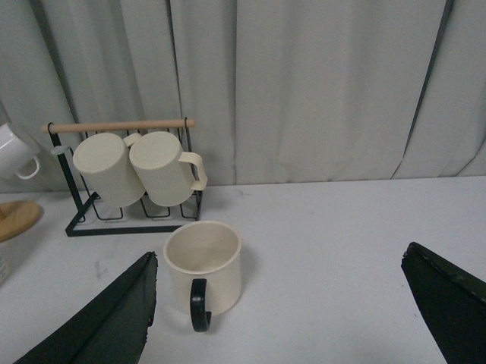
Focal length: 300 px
In the photo, the cup at (201, 252) is found to the left of the gripper.
Measured along the approach axis, the fingertips are short of the cup at (201, 252) by 10 inches.
